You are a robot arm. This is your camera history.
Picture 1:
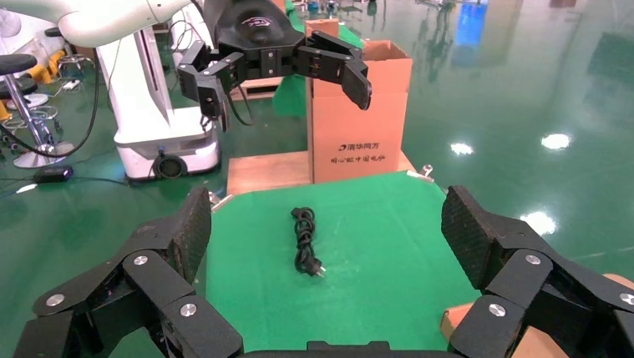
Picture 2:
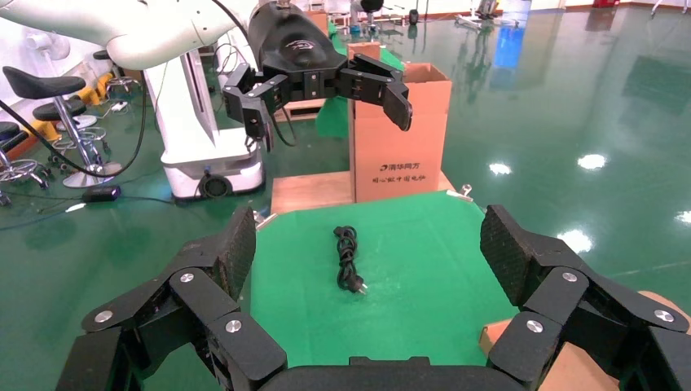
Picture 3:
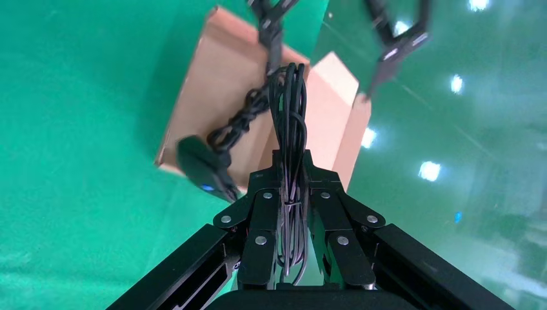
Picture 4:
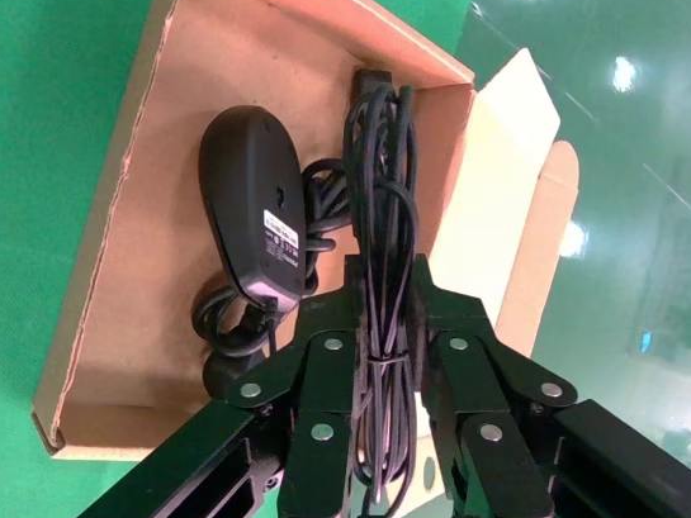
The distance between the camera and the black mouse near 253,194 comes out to 239 mm.
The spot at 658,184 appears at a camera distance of 594 mm.
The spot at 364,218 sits 142 mm from the camera.
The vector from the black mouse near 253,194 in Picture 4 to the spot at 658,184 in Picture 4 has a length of 523 mm.
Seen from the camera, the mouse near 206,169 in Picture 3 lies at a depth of 351 mm.
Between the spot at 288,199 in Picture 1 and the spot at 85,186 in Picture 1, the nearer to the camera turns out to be the spot at 288,199 in Picture 1.
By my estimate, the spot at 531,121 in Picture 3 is 1046 mm from the camera.
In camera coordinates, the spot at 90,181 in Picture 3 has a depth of 367 mm.
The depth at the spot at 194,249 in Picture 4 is 279 mm.
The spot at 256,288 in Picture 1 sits 592 mm from the camera.
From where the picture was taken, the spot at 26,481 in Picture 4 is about 250 mm away.
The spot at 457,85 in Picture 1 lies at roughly 1558 mm from the camera.
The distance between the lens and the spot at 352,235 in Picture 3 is 90 mm.
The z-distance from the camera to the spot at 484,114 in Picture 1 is 1312 mm.
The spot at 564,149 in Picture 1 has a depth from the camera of 1094 mm.
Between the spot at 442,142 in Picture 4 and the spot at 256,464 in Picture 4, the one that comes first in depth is the spot at 256,464 in Picture 4.
